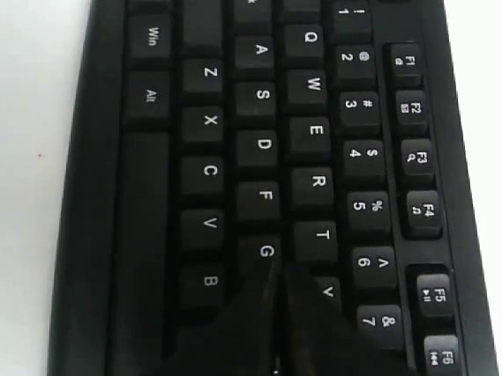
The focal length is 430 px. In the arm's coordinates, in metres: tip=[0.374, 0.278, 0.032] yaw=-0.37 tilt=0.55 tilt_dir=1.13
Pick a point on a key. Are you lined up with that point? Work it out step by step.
Key: at (149, 40)
Going straight down, the gripper lands at: (274, 310)
Offset right in the picture ≈ -0.047 m
Offset up in the picture ≈ 0.097 m
Picture right, in the arm's axes = (cos(yaw), sin(yaw)) = (cos(-0.37), sin(-0.37)) = (0.932, -0.362)
Picture up, in the arm's axes = (-sin(yaw), cos(yaw)) = (0.362, 0.932)
Move = offset right × picture right + offset up × picture up = -0.047 × (0.932, -0.362) + 0.097 × (0.362, 0.932) = (-0.009, 0.107) m
New position = tip + move = (0.374, 0.278) + (-0.009, 0.107) = (0.365, 0.385) m
Distance to move = √((-0.009)² + 0.107²) = 0.107 m
Lined up (within 0.02 m)? 0.107 ≥ 0.02, so no
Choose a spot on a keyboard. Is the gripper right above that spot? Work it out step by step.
Keyboard: at (250, 132)
Going straight down, the gripper lands at: (274, 310)
Offset right in the picture ≈ -0.010 m
Offset up in the picture ≈ 0.061 m
Picture right, in the arm's axes = (cos(yaw), sin(yaw)) = (cos(-0.37), sin(-0.37)) = (0.932, -0.362)
Picture up, in the arm's axes = (-sin(yaw), cos(yaw)) = (0.362, 0.932)
Move = offset right × picture right + offset up × picture up = -0.010 × (0.932, -0.362) + 0.061 × (0.362, 0.932) = (0.013, 0.060) m
New position = tip + move = (0.374, 0.278) + (0.013, 0.060) = (0.387, 0.338) m
Distance to move = √(0.013² + 0.060²) = 0.061 m
Lined up (within 0.02 m)? 0.061 ≥ 0.02, so no
